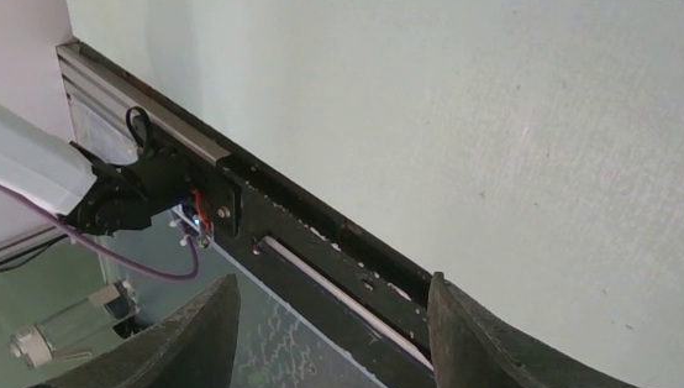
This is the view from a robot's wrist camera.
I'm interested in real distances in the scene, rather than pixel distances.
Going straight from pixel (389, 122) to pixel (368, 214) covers 9 cm.
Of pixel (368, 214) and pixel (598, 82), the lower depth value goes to pixel (598, 82).
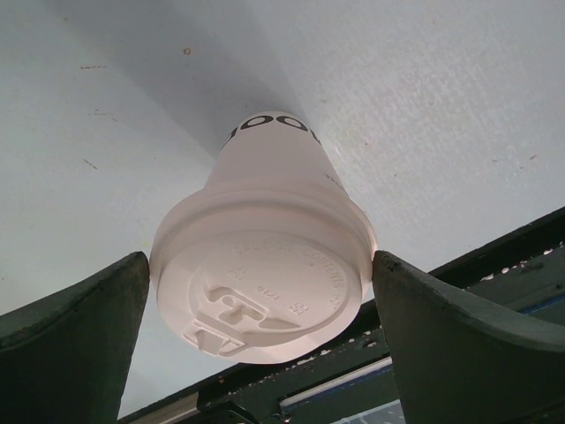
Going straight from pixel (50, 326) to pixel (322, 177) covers 11 cm.
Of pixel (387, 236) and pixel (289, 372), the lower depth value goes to pixel (387, 236).
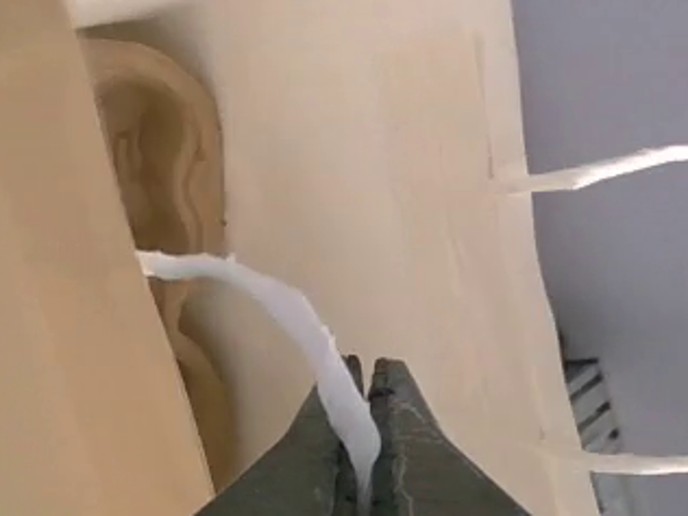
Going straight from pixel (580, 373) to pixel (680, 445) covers 12 cm.
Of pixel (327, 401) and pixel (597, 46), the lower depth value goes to pixel (327, 401).
